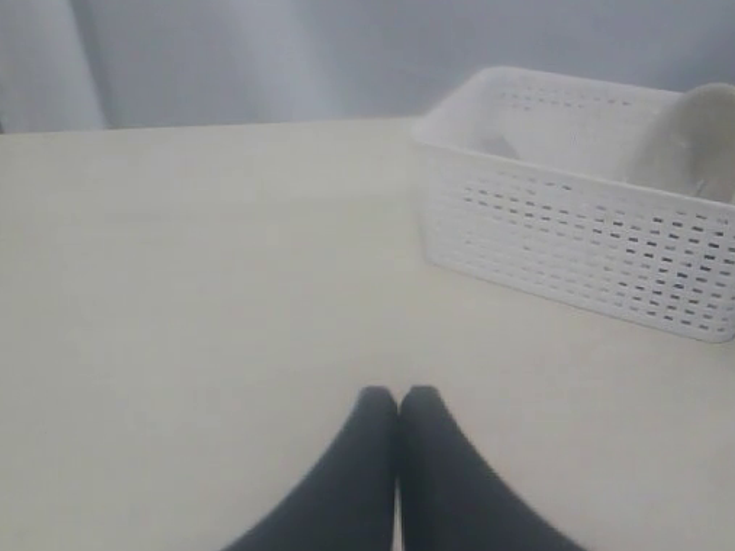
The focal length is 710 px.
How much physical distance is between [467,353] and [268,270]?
5.82 inches

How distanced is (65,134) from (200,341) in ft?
1.105

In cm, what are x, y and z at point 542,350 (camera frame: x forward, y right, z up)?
(39.8, 9.9, -4.2)

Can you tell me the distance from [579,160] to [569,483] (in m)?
0.259

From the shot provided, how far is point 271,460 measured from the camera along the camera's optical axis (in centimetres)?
34.2

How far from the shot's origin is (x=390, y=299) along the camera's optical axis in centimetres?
44.1

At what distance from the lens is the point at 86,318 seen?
437 mm

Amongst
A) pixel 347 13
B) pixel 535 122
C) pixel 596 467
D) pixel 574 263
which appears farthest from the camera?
pixel 347 13

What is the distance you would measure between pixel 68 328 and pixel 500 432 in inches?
10.10

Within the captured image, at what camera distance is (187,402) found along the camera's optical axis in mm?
377

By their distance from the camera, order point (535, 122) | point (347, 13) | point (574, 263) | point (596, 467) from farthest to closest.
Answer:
1. point (347, 13)
2. point (535, 122)
3. point (574, 263)
4. point (596, 467)

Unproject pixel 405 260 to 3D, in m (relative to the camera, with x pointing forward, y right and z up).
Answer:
(0.475, 0.025, 0.010)

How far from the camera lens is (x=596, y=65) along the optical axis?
2.634 ft

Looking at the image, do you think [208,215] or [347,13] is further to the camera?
[347,13]

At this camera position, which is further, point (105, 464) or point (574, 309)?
point (574, 309)

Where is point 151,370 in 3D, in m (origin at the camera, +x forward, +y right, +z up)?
(0.397, -0.117, -0.051)

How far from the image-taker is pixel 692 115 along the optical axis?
1.419 ft

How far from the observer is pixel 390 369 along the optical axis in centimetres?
39.0

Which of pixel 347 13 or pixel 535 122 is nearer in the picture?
pixel 535 122

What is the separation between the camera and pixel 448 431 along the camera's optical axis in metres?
0.098

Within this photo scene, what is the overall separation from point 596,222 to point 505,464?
140 mm

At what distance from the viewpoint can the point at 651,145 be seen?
0.462 metres

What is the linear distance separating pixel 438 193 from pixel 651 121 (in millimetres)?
160
